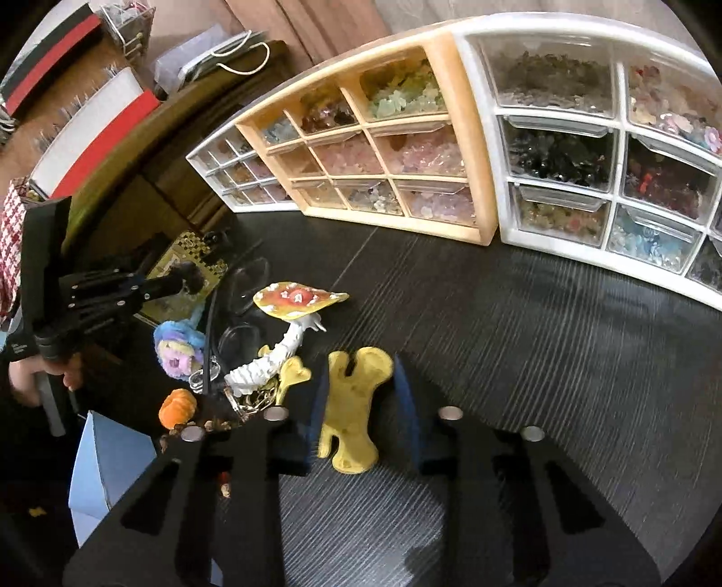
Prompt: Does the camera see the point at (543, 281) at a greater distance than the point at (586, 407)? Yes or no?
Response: yes

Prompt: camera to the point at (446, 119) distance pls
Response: 10.3 cm

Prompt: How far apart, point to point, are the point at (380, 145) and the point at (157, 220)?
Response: 46.7 cm

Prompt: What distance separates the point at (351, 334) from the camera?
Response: 15.8 cm

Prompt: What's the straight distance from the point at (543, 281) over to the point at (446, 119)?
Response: 9.3 cm

